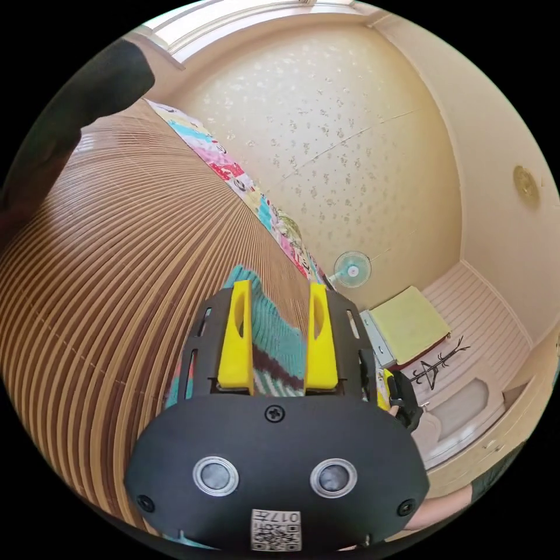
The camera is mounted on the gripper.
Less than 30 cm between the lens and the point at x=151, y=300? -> yes
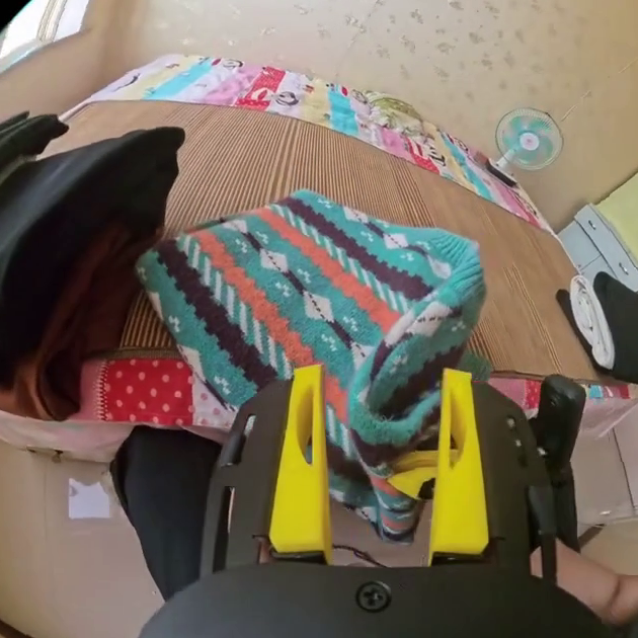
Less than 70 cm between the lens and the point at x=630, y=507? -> no
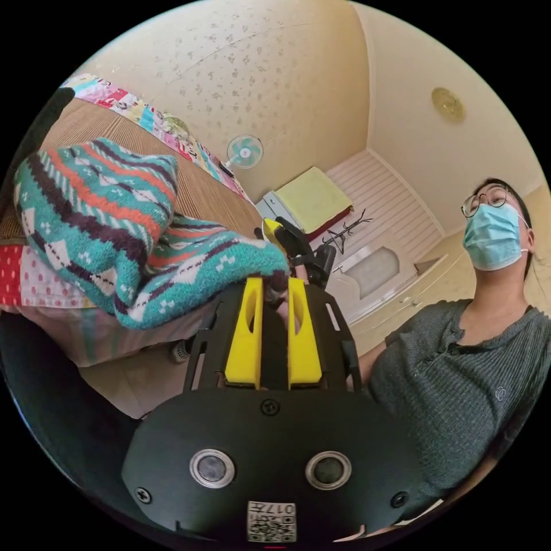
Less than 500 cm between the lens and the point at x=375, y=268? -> yes
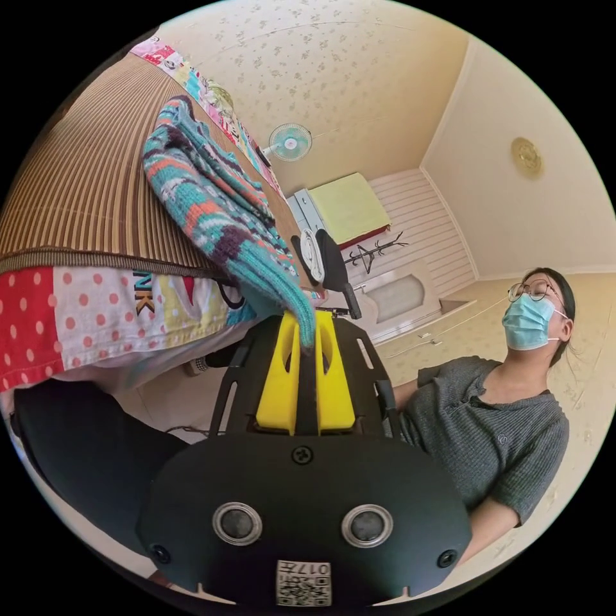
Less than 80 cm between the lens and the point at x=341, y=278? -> no
